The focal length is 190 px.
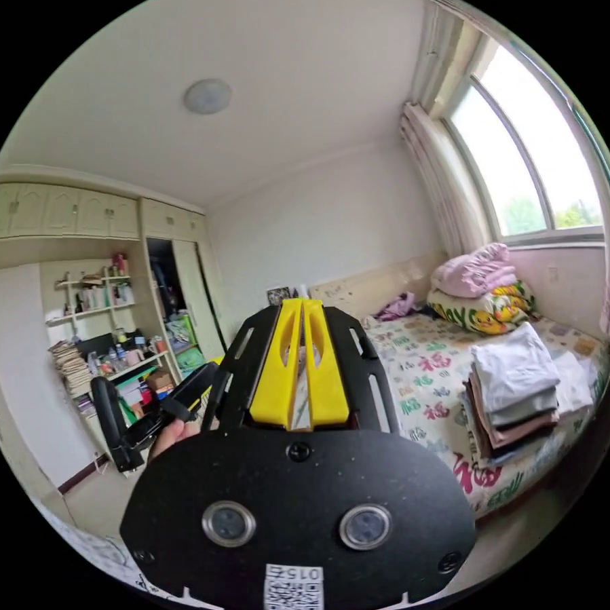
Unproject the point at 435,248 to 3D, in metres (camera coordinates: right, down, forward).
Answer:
(1.888, -0.822, 2.339)

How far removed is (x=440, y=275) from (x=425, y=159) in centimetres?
155.3

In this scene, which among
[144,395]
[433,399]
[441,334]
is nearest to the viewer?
[433,399]

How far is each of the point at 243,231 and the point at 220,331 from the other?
66.58 inches

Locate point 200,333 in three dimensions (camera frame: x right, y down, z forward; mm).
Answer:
(-1518, 413, 2531)

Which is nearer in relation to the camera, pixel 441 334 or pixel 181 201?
pixel 441 334

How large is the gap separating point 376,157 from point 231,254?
9.324 ft

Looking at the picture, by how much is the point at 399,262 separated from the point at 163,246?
11.144 feet

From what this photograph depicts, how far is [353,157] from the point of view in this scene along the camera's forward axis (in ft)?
7.832

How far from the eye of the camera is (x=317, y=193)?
2623 mm

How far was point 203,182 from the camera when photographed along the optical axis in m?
2.279

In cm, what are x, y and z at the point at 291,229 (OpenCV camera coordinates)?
(-20.7, -116.3, 280.6)

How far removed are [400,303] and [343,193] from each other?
5.796 feet

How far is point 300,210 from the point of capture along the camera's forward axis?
2728 millimetres

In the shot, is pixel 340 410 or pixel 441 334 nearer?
pixel 340 410

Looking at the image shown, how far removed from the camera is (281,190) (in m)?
2.740

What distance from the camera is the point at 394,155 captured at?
2.217 metres

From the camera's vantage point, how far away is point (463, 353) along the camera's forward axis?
101.8 cm

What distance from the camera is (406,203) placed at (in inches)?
91.96

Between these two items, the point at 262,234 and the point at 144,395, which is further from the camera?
the point at 262,234

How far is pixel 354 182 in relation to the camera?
246.4 cm

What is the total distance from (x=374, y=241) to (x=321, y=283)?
99.2 centimetres

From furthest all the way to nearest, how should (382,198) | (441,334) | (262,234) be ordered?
(262,234)
(382,198)
(441,334)
